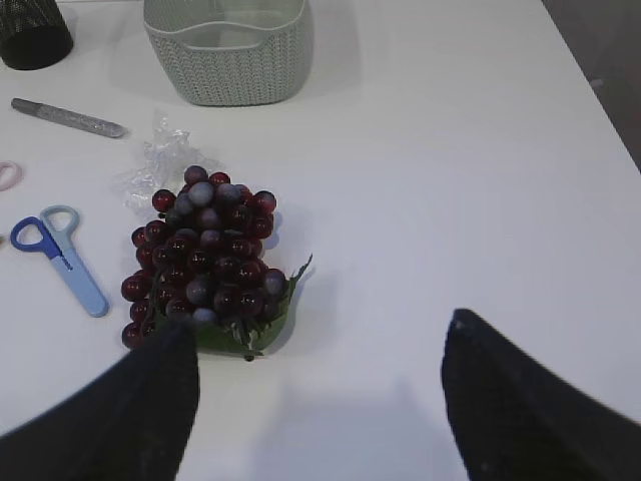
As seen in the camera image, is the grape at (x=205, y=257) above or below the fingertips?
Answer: Above.
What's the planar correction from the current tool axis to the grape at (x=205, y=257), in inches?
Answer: 2.9 inches to the left, 3.5 inches down.
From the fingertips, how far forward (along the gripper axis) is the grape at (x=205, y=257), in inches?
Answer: Approx. 7.8 inches.
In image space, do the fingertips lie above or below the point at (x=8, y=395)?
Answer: Above.
